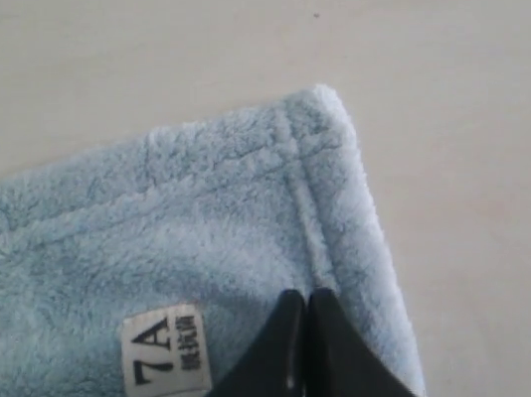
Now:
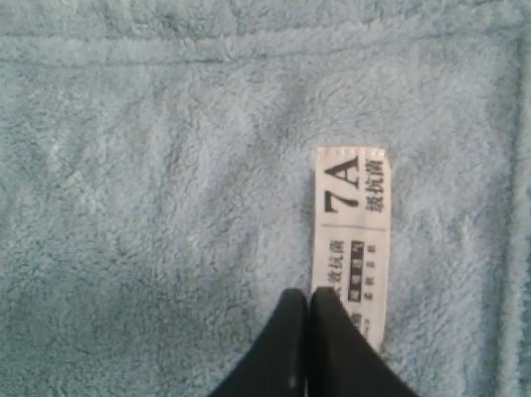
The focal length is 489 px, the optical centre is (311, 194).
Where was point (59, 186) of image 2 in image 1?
out of view
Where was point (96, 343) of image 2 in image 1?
out of view
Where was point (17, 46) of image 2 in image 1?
out of view
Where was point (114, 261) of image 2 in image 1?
out of view
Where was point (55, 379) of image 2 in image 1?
out of view
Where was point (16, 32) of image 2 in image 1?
out of view
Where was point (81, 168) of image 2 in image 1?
out of view
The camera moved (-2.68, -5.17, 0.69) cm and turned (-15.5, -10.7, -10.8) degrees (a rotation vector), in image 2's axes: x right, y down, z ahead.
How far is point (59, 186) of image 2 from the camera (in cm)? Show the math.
Same point in image 1: out of view, so can't triangulate
Depth by eye ≈ 14.8 cm
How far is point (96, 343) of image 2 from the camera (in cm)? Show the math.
Same point in image 1: out of view, so can't triangulate
Depth by eye ≈ 14.4 cm
